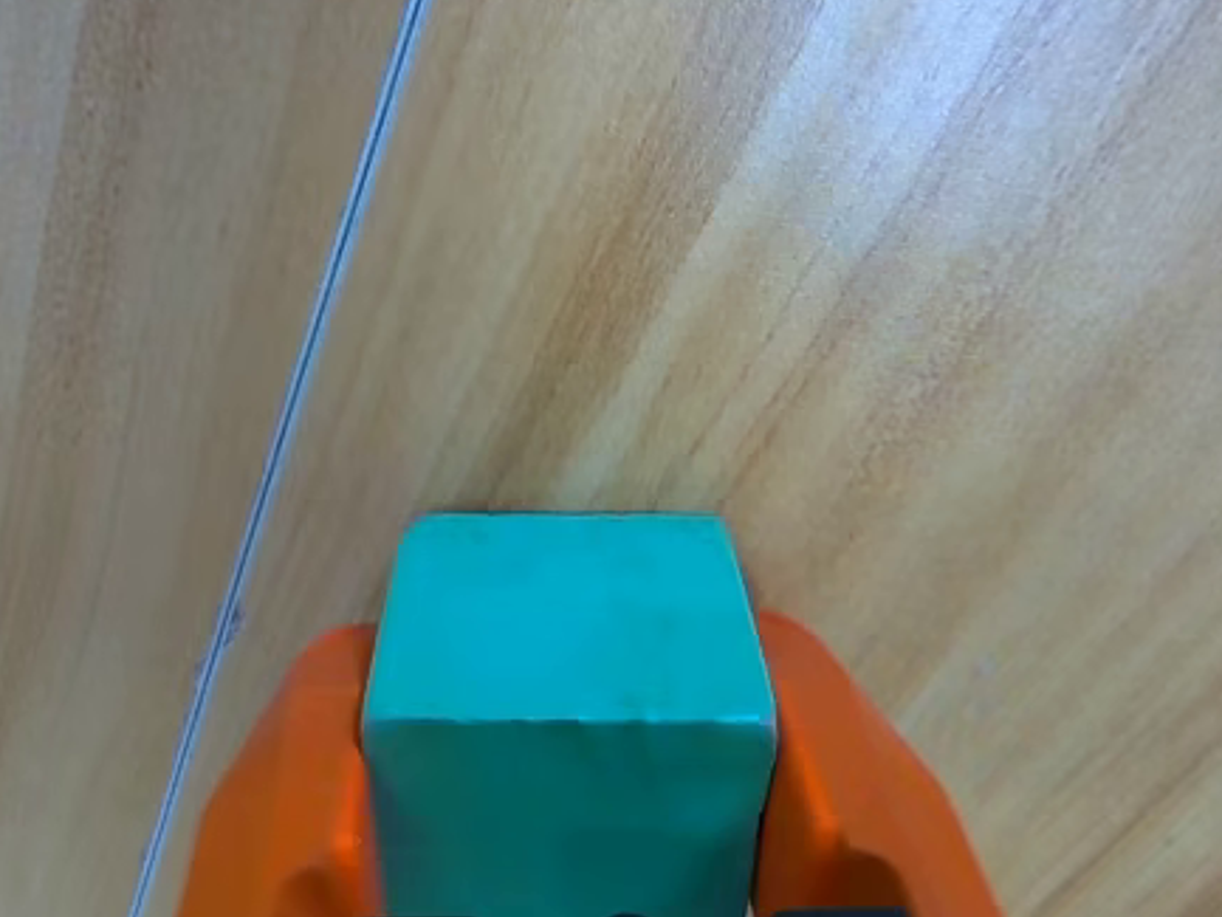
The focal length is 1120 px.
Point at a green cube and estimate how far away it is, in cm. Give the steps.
Position in the image: (565, 712)
Opposite edges: (365, 732), (774, 732)
Span in the image = 774 - 365 = 409 px
Actual span ≈ 3.9 cm
Depth = focal length × actual span / span in the image = 1120 × 3.9 / 409 = 10.7 cm
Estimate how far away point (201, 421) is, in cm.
13.6
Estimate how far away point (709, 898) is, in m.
0.119
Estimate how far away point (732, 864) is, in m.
0.116
